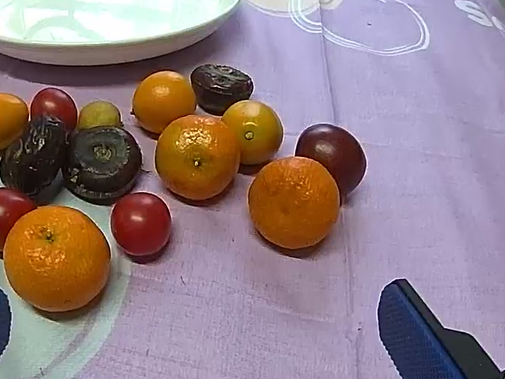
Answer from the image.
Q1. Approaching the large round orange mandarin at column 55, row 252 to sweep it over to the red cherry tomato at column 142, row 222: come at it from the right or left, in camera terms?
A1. left

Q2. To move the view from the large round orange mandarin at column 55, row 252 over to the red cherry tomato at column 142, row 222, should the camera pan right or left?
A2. right

